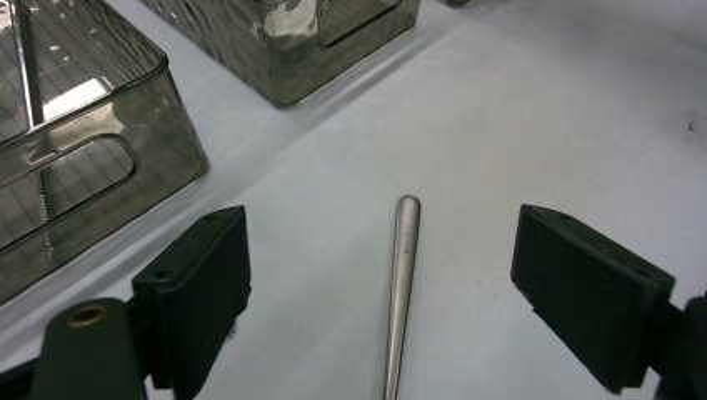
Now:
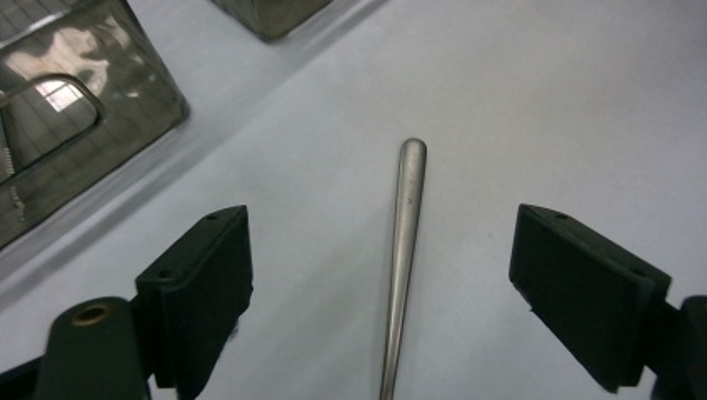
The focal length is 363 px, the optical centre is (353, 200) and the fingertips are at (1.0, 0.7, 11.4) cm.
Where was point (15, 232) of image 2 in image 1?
[42, 271]
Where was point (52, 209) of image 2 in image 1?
[78, 251]
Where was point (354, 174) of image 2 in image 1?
[355, 226]
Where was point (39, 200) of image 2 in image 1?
[67, 243]
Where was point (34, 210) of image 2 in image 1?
[61, 252]
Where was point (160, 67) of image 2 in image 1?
[190, 130]
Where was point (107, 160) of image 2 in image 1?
[132, 208]
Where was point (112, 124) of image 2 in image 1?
[141, 177]
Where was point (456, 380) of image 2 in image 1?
out of view
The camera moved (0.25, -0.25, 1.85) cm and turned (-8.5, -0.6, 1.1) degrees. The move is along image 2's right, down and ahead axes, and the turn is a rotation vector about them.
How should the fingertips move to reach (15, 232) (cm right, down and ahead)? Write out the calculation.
In image 1: (42, 271)
Lens distortion: small
With the camera's turn undone = (42, 271) rotated by (8.5, 0.6, -1.1) degrees = (55, 222)
Disparity in x = 55 - 15 = 40 px
Pixels from centre = 55 - 353 = -298 px
Depth = (focal length * move right - pixels from centre * move ahead) / disparity = (363 * 0.25 - (-298) * 1.85) / 40 = (90.75 - (-551.3)) / 40 = 642.05 / 40 = 16.1 cm
Right of the camera = (x - centre x) * depth / focal length = (15 - 353) * 16.1 / 363 = -15.0 cm
Down from the camera = (y - centre y) * depth / focal length = (232 - 200) * 16.1 / 363 = 1.4 cm
From the fingertips = (right, down, depth) - fingertips = (-15.0, 1.4, 16.1) - (1.0, 0.7, 11.4) = (-16.0, 0.7, 4.7) cm
Would the fingertips close on that exact spot? no
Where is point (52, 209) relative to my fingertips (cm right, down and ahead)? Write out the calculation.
In image 1: (78, 251)
Lens distortion: small
With the camera's turn undone = (78, 251) rotated by (8.5, 0.6, -1.1) degrees = (87, 202)
Disparity in x = 87 - 52 = 35 px
Pixels from centre = 87 - 353 = -266 px
Depth = (focal length * move right - pixels from centre * move ahead) / disparity = (363 * 0.25 - (-266) * 1.85) / 35 = (90.75 - (-492.1)) / 35 = 582.85 / 35 = 16.7 cm
Right of the camera ≈ -14.0 cm
Down from the camera ≈ 0.4 cm
From the fingertips = (right, down, depth) - fingertips = (-14.0, 0.4, 16.7) - (1.0, 0.7, 11.4) = (-15.0, -0.3, 5.3) cm
Would the fingertips close on that exact spot? no
